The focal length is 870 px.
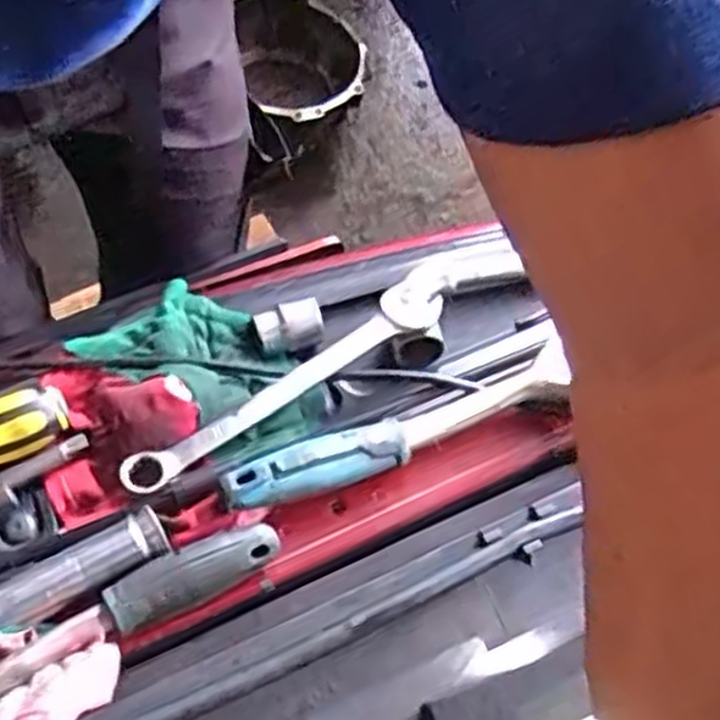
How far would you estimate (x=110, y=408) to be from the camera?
477 millimetres

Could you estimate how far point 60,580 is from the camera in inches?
15.95

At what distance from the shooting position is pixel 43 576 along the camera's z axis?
0.408 meters

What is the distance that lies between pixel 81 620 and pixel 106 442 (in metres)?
0.103

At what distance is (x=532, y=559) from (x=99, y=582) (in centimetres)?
20.7

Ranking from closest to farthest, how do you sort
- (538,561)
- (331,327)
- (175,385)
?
(538,561) → (175,385) → (331,327)

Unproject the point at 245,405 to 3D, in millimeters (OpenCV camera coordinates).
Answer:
(-64, 26, 483)

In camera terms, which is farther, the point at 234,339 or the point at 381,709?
the point at 234,339

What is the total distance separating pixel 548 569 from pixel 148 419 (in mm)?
220

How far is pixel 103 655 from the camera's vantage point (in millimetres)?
387

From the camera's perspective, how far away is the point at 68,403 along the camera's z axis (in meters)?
0.481

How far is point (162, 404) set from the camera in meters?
0.467

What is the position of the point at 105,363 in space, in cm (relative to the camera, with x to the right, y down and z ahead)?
(-14.8, 0.2, 49.8)

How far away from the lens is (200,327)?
0.517 meters

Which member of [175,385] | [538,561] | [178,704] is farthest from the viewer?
[175,385]

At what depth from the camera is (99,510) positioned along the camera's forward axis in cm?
45.6

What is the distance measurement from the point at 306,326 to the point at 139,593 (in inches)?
7.25

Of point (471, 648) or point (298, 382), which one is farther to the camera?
point (298, 382)

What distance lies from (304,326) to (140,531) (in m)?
0.159

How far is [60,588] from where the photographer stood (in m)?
0.404

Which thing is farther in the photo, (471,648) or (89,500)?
(89,500)

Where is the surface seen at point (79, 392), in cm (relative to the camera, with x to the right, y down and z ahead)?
(-15.9, 1.8, 48.6)

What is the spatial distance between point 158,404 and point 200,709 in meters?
0.162
